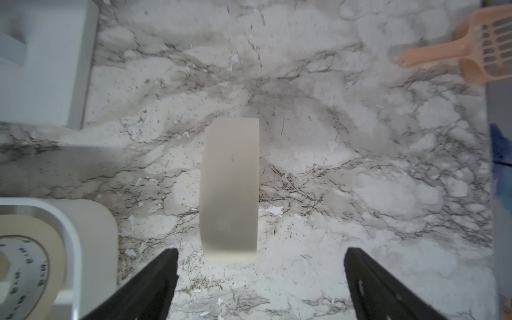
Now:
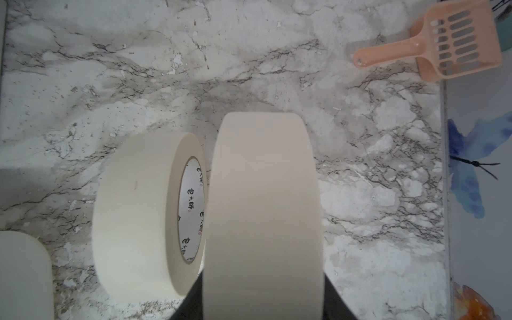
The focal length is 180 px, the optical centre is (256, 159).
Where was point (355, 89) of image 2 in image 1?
[398, 89]
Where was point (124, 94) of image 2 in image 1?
[188, 86]
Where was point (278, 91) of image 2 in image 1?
[324, 88]
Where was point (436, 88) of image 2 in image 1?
[481, 90]
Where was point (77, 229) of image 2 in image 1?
[140, 203]
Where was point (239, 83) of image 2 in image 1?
[288, 80]
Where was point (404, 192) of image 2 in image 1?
[448, 192]
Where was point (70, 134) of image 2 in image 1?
[141, 120]
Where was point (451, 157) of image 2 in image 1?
[495, 161]
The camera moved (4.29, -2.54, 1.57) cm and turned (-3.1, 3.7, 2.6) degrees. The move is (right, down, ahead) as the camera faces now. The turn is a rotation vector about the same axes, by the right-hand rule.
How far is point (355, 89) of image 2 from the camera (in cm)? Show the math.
In image 1: (398, 89)
Lens distortion: small, but non-square pixels can throw off triangulation
Depth by eye ≈ 23.2 cm
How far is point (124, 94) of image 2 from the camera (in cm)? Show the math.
In image 1: (188, 86)
Lens distortion: small, but non-square pixels can throw off triangulation
Depth by eye ≈ 20.1 cm
